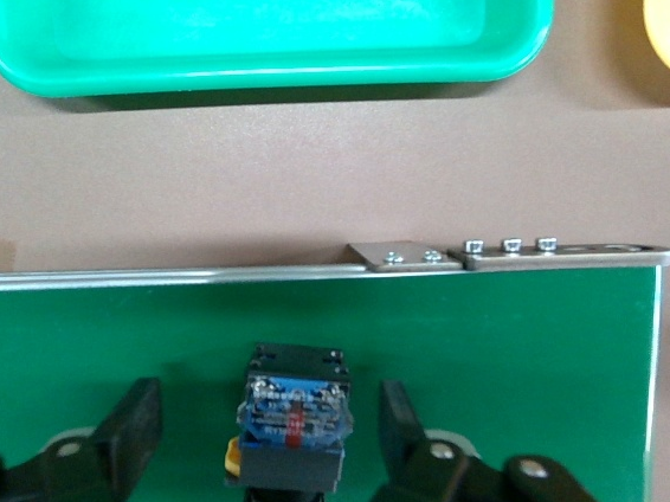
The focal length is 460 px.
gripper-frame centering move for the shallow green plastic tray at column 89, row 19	left: 0.093 m and up: 0.156 m
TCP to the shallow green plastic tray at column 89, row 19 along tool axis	0.077 m
